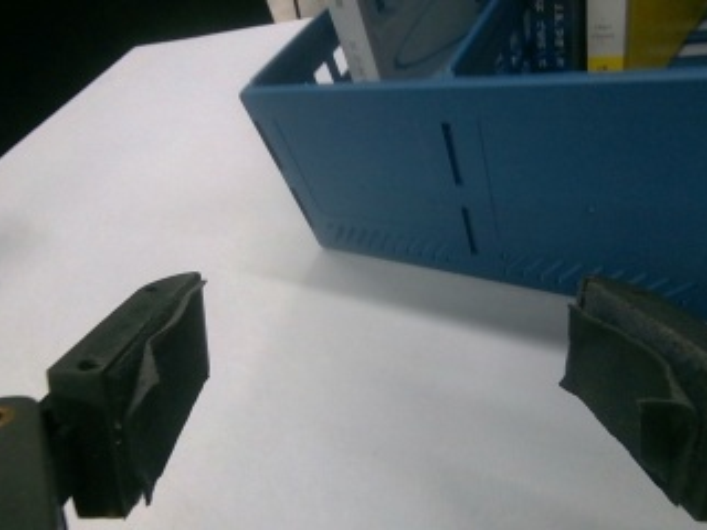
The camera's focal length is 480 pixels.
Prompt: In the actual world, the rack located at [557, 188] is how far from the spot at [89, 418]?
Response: 13.6cm.

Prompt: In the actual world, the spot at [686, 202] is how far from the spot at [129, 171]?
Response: 37.5cm.

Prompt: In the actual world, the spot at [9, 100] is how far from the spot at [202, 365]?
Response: 136.6cm.

